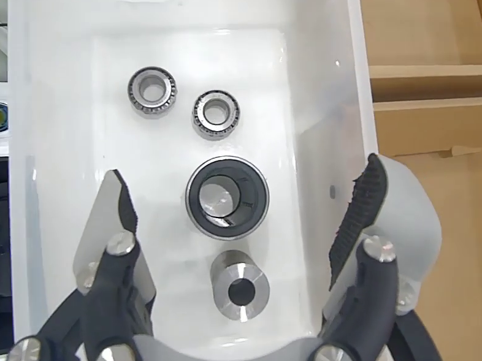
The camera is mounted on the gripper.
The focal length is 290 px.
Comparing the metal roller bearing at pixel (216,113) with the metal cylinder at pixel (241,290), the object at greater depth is the metal roller bearing.
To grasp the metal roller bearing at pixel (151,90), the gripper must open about 0.038m.
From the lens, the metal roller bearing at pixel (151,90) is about 0.242m away.
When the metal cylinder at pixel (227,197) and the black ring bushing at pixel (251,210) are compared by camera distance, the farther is the metal cylinder.
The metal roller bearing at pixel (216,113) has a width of 0.037m.
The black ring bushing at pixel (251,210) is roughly 0.050m across.
